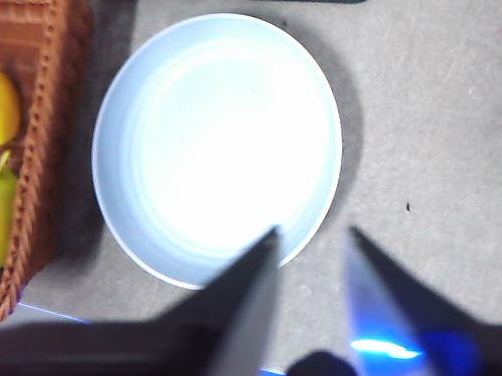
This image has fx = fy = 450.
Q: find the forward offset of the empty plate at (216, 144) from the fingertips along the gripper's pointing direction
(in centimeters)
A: 22.4 cm.
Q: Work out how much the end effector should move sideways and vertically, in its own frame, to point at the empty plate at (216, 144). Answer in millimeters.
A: The sideways and vertical offset from the gripper's axis to the empty plate at (216, 144) is 76 mm left and 51 mm down.
